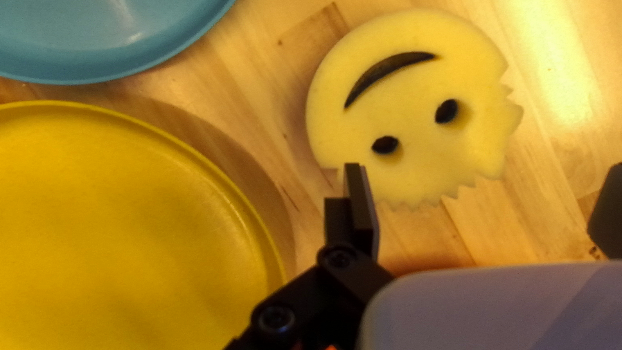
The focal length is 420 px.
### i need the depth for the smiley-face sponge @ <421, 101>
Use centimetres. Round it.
It's roughly 20 centimetres from the lens.

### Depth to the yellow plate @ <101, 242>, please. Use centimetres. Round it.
The camera is 27 centimetres from the yellow plate @ <101, 242>.

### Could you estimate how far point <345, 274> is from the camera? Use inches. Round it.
That's 4 inches.

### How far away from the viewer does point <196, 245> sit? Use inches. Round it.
It's about 11 inches away.

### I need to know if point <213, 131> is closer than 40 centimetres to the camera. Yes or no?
yes

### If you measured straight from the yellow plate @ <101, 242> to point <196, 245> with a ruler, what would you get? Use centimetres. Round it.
About 6 centimetres apart.

